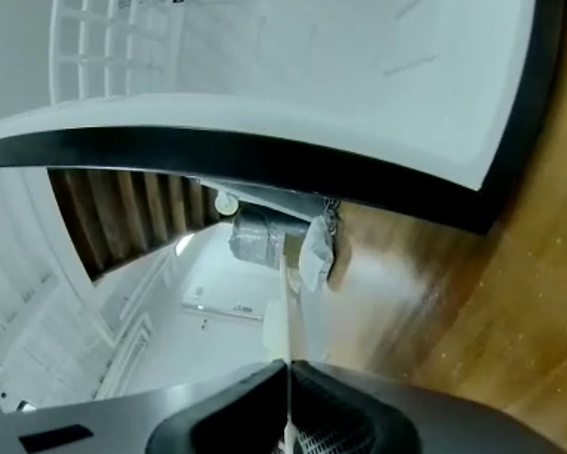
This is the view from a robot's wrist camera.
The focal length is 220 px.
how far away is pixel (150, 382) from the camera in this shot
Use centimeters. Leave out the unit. 305.4
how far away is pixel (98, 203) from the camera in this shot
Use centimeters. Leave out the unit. 251.5
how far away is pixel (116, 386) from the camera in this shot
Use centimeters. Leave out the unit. 257.2
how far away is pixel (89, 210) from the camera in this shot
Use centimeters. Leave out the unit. 250.4
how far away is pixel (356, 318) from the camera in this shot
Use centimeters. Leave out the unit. 32.2
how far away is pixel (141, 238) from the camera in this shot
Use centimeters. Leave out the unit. 325.7
